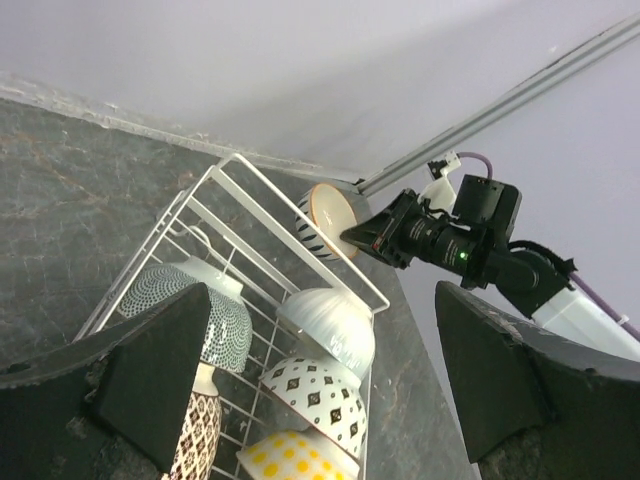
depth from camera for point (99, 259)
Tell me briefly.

That's 36.2 cm.

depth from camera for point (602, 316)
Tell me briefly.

That's 39.0 cm.

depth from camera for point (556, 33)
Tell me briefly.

That's 61.4 cm.

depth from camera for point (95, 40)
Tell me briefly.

That's 33.9 cm.

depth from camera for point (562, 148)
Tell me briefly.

That's 71.7 cm.

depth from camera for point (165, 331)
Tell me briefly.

That's 10.9 cm.

